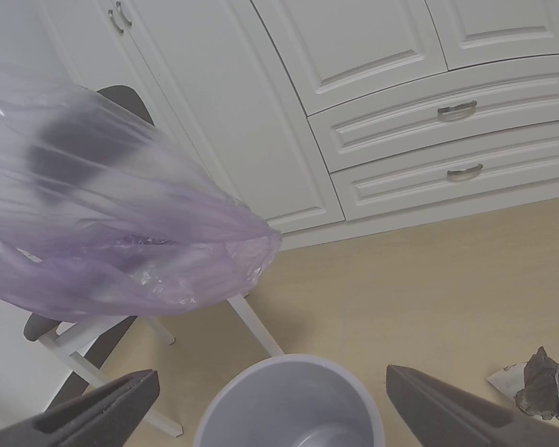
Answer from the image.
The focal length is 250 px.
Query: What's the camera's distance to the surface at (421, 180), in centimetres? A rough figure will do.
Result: 69 cm
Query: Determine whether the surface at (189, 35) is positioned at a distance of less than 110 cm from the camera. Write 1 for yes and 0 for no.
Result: 1
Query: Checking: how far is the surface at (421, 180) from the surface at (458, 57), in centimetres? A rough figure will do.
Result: 36 cm
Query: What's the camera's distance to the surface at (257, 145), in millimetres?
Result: 775 mm
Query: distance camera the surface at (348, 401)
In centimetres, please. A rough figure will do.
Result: 26 cm
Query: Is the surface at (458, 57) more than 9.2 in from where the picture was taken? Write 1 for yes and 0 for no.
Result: 1
